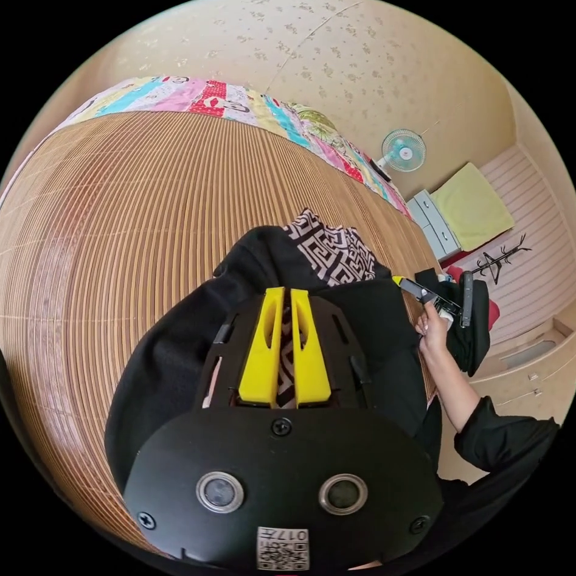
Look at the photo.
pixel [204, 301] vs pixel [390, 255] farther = Pixel [390, 255].
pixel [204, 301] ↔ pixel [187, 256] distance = 7.5 centimetres.
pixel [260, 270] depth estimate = 21.6 centimetres.
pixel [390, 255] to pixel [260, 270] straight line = 59.5 centimetres.
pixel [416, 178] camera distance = 188.1 centimetres.
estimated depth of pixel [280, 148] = 49.3 centimetres.
